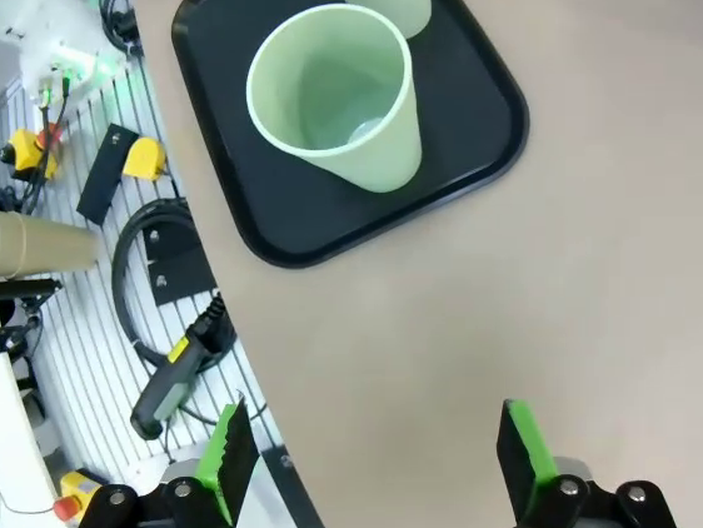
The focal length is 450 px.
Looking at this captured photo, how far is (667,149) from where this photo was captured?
307mm

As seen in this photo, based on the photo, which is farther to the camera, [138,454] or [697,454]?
[138,454]

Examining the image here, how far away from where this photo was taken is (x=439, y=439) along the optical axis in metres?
0.352

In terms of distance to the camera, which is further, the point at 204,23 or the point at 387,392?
the point at 204,23

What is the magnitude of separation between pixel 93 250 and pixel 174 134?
306 millimetres

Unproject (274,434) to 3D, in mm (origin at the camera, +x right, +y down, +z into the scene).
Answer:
(-98, 212, 537)

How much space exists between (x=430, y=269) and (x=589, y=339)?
14.2 centimetres

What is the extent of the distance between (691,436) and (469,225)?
0.272 m

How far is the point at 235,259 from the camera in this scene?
0.402 metres

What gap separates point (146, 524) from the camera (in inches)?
3.21

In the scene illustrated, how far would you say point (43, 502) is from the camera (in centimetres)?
56.5

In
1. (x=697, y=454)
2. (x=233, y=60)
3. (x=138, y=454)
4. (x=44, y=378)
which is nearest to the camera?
(x=697, y=454)

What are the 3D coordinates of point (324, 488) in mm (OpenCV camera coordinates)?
(-26, 202, 376)

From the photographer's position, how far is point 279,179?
15.34 inches

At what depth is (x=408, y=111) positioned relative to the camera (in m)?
0.229

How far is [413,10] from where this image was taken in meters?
0.323

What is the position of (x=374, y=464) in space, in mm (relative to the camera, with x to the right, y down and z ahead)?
(19, 173, 365)

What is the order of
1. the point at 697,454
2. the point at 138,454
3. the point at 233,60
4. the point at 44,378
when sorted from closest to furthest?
1. the point at 697,454
2. the point at 233,60
3. the point at 138,454
4. the point at 44,378

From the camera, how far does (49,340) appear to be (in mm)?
652

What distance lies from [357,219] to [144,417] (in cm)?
39.9

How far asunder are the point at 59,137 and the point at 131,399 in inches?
18.19

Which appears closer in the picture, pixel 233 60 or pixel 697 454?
pixel 697 454

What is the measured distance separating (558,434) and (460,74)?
310mm
